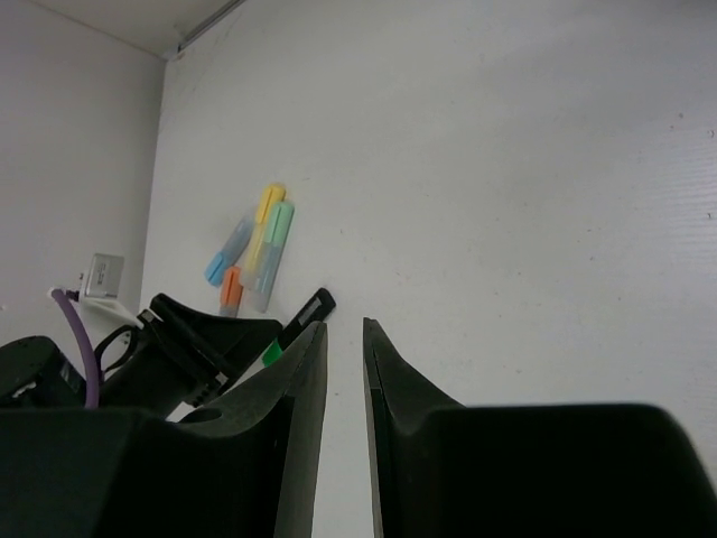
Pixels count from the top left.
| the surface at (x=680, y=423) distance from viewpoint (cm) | 22.5 |
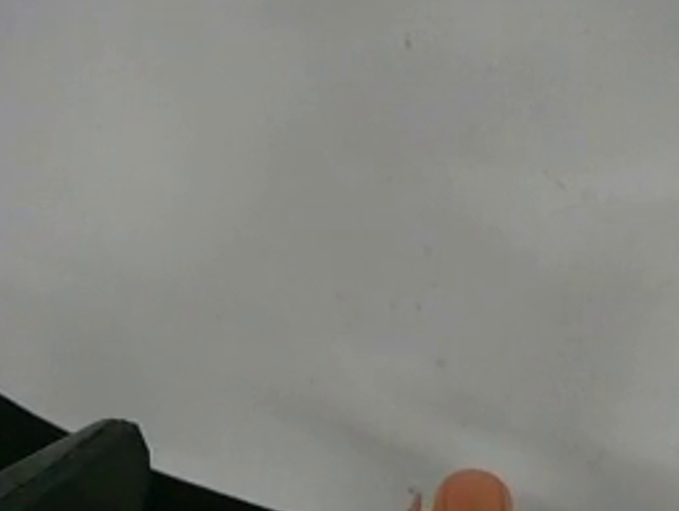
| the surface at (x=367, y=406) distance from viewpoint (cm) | 36.3 |
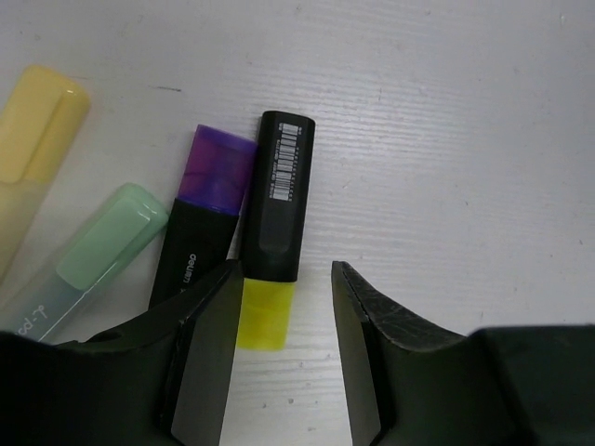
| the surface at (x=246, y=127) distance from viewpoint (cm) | 16.3 |
